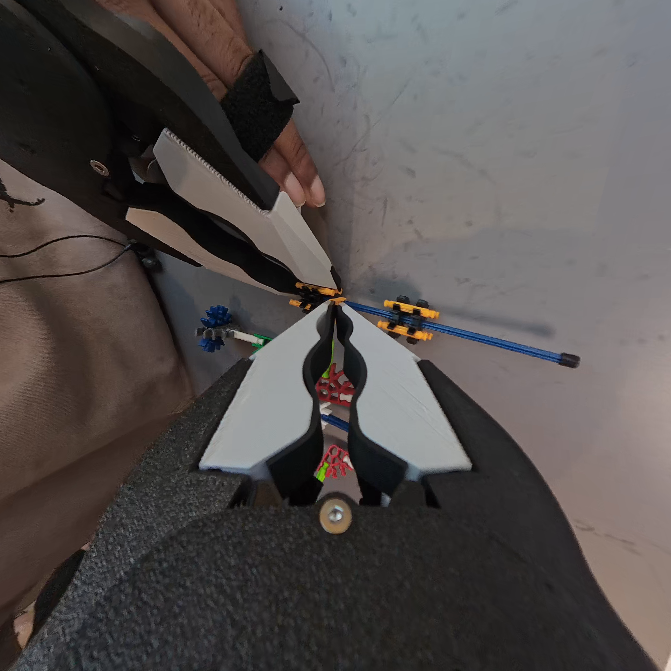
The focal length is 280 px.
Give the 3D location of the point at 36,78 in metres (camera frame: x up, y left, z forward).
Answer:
(0.073, 0.085, 0.080)

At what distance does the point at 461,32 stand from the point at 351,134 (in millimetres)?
54

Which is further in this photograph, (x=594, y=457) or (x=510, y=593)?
(x=594, y=457)

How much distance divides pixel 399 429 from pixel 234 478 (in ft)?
0.134

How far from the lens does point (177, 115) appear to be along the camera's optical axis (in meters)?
0.085

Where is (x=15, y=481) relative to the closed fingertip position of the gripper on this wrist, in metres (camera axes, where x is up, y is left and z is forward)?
(-0.122, 0.237, 0.055)

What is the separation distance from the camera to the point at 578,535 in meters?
0.153

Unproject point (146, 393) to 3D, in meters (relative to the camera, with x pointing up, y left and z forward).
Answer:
(-0.058, 0.188, 0.280)

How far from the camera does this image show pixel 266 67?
102mm

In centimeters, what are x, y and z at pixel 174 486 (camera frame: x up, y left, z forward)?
(-3.2, 3.4, 6.0)

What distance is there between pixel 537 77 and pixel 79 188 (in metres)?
0.182

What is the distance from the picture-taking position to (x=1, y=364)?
20.6cm

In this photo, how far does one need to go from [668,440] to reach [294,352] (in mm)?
159

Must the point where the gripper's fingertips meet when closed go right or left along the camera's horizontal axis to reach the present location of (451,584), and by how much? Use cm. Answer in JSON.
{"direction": "right", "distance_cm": 1.8}

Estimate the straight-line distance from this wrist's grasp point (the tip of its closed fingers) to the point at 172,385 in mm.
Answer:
242

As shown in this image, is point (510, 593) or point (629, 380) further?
point (629, 380)

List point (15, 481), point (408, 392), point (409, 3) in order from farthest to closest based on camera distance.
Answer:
point (15, 481)
point (409, 3)
point (408, 392)

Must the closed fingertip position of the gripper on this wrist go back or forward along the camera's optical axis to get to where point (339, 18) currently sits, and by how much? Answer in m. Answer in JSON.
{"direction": "back", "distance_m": 0.029}

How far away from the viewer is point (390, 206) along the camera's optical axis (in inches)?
5.59

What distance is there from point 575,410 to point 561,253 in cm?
7.4

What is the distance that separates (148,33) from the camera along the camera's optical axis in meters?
0.077

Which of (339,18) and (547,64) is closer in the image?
(547,64)

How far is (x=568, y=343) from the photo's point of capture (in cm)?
12.4

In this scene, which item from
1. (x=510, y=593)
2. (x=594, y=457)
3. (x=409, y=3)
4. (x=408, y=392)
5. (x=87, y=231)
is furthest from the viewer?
(x=87, y=231)

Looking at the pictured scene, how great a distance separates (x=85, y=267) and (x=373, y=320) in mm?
257

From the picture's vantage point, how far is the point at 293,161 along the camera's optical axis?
127mm

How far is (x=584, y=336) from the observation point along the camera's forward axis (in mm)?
120
